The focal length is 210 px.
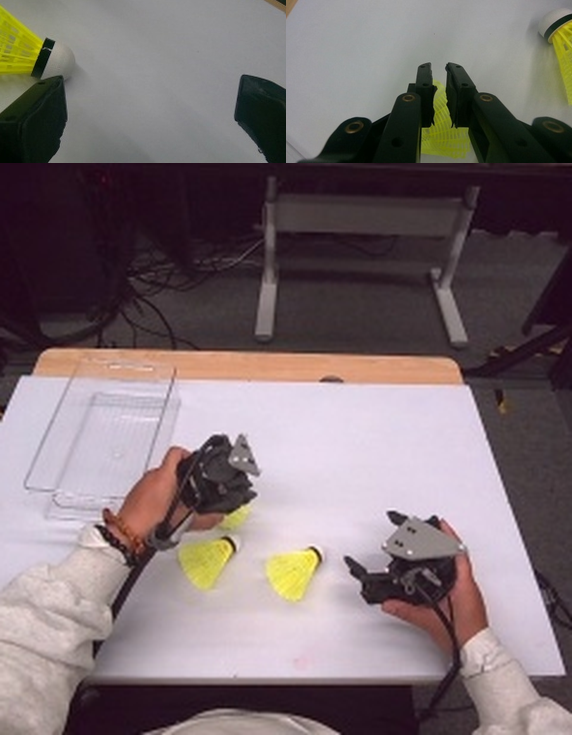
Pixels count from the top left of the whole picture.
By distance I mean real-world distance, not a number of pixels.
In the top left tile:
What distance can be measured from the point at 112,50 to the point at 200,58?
0.280ft

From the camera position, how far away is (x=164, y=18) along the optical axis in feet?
0.748

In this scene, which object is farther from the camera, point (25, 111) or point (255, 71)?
point (255, 71)

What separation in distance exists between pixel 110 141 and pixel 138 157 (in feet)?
0.064

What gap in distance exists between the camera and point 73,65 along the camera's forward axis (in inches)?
5.36

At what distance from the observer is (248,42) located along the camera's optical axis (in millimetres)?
249

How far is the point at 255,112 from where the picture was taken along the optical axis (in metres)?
0.084

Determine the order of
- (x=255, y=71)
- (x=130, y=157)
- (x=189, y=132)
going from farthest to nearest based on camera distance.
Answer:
1. (x=255, y=71)
2. (x=189, y=132)
3. (x=130, y=157)

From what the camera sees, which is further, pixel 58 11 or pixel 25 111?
pixel 58 11

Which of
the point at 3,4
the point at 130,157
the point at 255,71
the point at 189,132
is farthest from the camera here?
the point at 255,71

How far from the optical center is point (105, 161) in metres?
0.121

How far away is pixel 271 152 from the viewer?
0.077 m

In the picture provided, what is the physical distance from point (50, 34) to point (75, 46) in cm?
2.4

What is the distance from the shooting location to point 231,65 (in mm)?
212

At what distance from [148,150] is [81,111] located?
0.049 meters

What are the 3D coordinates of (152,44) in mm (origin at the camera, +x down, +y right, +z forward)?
(-34, 8, 195)

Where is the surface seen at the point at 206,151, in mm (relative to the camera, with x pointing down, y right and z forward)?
(47, 42, 145)

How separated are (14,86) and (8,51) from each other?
28 mm

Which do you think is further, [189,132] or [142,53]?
[142,53]

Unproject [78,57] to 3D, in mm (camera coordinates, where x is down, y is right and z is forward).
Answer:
(-18, -50, 160)

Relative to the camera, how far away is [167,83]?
0.171m

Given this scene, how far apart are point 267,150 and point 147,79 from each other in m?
0.102

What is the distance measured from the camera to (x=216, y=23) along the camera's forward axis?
0.254 meters
